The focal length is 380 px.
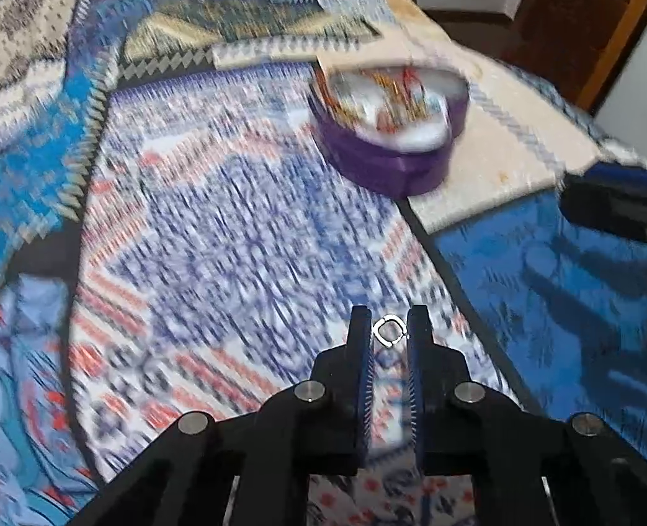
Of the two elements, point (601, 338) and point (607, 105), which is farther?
point (607, 105)

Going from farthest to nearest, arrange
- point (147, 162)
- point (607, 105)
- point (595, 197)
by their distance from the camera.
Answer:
point (607, 105), point (147, 162), point (595, 197)

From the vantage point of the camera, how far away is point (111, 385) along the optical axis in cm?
11.9

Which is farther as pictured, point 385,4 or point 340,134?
point 385,4

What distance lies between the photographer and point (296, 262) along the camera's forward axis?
0.583 feet

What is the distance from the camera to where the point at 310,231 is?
0.188 m

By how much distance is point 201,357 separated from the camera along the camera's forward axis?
5.34 inches

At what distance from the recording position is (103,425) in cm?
11.1

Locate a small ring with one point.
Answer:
(388, 330)

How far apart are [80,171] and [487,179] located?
0.241m

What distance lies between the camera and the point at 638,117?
0.814 metres

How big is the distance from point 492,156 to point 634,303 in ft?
0.401

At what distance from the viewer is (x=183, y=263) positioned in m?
0.176

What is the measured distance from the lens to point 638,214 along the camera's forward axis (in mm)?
90

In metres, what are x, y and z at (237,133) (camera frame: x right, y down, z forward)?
(-0.058, -0.082, 0.235)

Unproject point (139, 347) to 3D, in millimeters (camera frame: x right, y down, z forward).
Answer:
(-71, 33, 131)

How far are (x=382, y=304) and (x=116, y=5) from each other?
536 mm

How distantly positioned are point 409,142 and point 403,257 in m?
0.056
